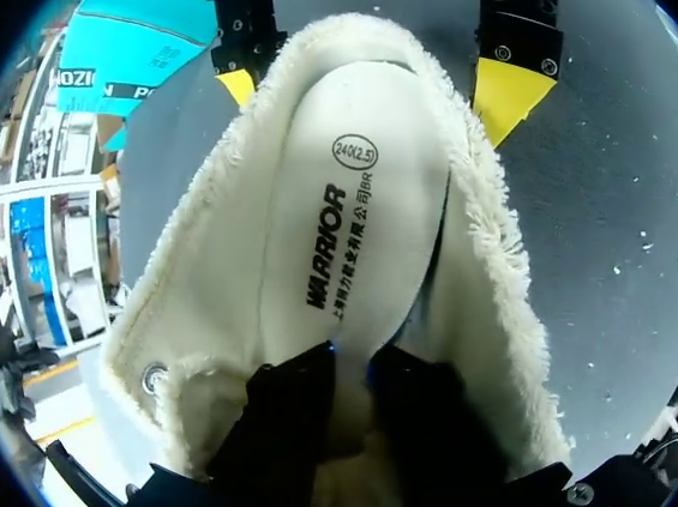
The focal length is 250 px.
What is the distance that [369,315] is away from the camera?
94mm

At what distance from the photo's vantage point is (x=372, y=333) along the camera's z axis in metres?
0.094

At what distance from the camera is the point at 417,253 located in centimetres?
8.4

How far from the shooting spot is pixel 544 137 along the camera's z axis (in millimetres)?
70

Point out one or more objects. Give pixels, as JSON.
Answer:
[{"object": "insole", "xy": [358, 223]}]

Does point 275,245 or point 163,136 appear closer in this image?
point 275,245

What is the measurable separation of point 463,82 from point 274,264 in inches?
4.39

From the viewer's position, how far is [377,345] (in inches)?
3.71

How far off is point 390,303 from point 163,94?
1.036 ft

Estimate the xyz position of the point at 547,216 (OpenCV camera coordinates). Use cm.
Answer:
(8.4, -1.5, 7.6)

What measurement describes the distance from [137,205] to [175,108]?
0.459ft

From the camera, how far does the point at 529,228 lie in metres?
0.081

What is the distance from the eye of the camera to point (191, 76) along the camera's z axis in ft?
0.543

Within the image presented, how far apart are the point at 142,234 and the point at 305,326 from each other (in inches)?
10.85

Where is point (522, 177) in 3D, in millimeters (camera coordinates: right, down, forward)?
(73, -31, 79)

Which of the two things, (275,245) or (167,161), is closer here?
(275,245)

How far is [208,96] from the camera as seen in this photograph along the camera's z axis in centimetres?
15.5

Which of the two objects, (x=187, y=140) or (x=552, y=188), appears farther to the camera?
(x=187, y=140)
